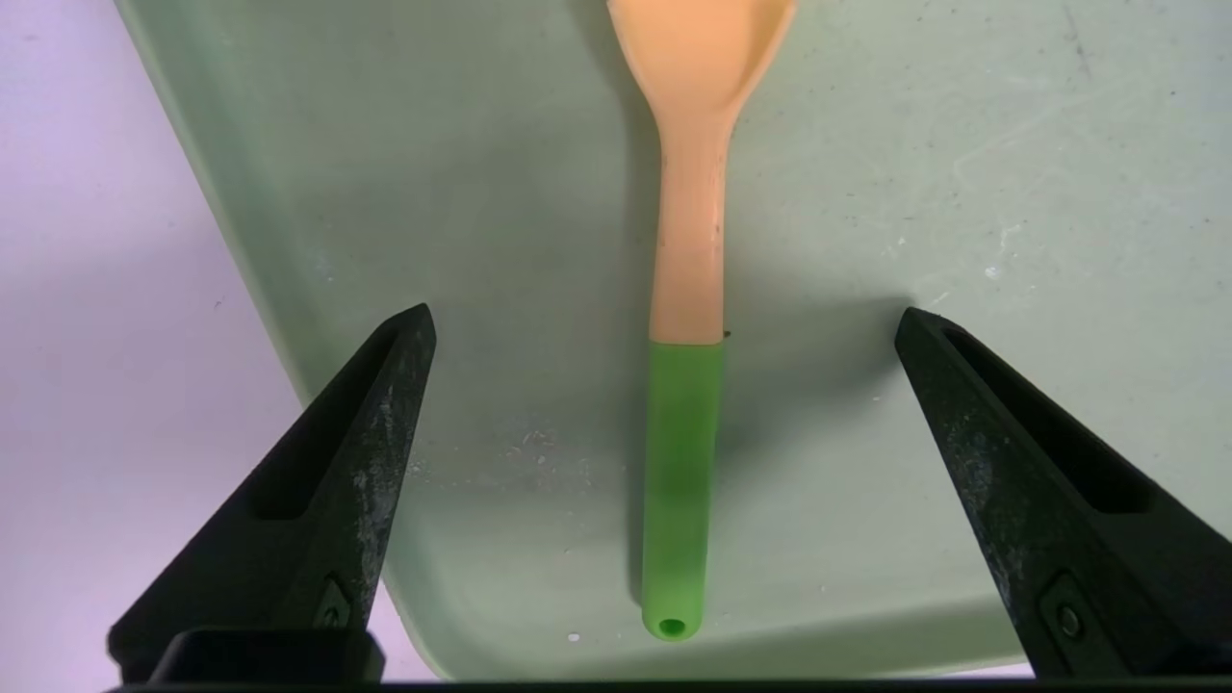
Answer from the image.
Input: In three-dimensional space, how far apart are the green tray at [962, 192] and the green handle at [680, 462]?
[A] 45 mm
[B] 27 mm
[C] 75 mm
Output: C
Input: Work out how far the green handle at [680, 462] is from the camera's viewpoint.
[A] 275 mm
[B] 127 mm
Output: B
